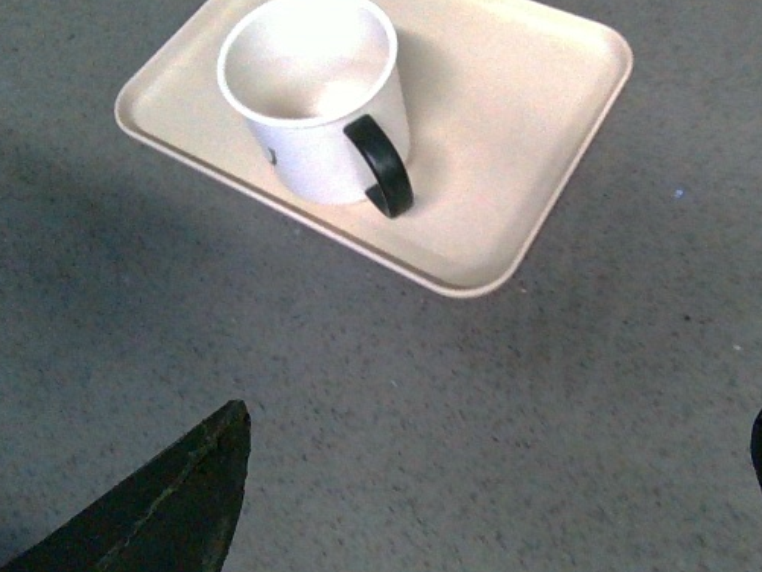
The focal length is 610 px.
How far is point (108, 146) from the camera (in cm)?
41.2
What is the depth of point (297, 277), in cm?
35.4
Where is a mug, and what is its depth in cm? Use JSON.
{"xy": [307, 64], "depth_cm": 36.3}
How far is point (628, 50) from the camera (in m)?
0.390
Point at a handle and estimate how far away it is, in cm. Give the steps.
Pixel: (393, 195)
Endpoints: (362, 115), (398, 215)
Apparent size = √((398 - 362)² + (215 - 115)²) = 106 px
Real size ≈ 5.5 cm
Distance from the camera = focal length · real size / apparent size = 610 · 5.5 / 106 = 31.7 cm
